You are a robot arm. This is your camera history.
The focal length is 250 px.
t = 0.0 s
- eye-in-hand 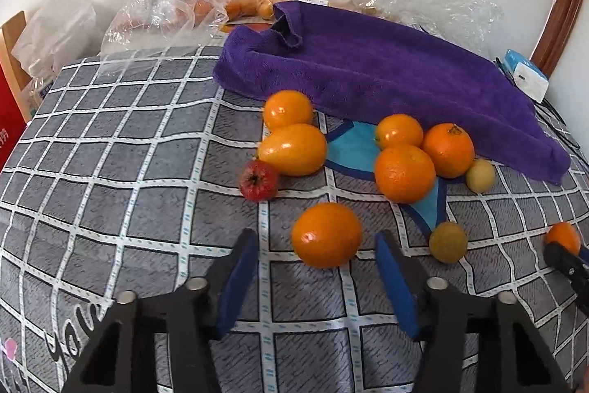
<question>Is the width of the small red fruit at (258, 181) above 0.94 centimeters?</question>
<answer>yes</answer>
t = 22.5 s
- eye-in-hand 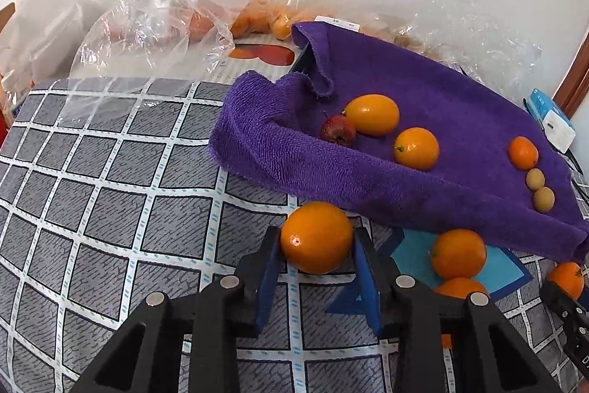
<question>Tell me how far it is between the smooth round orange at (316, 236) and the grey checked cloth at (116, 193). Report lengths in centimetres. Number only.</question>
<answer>12.0</answer>
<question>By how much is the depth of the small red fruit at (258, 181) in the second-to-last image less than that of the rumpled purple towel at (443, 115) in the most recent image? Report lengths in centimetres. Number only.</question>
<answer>11.3</answer>
